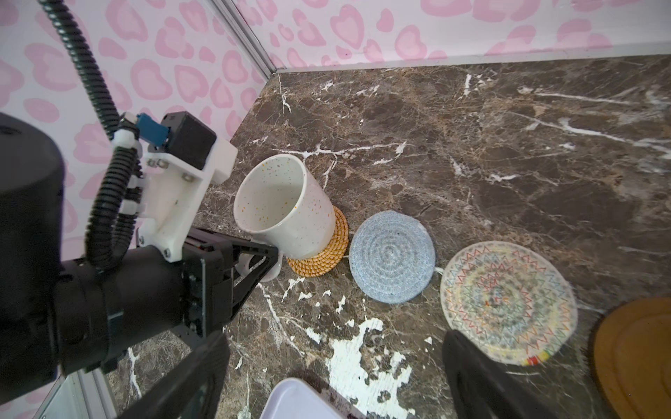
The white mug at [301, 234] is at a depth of 24.3cm.
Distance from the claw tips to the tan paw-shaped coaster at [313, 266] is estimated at 23.8cm.
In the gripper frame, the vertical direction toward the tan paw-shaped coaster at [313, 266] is down.
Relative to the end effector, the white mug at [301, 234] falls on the left.
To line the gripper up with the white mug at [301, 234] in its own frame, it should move 3.0cm to the left and 4.4cm down.
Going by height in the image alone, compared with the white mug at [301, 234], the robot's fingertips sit lower.
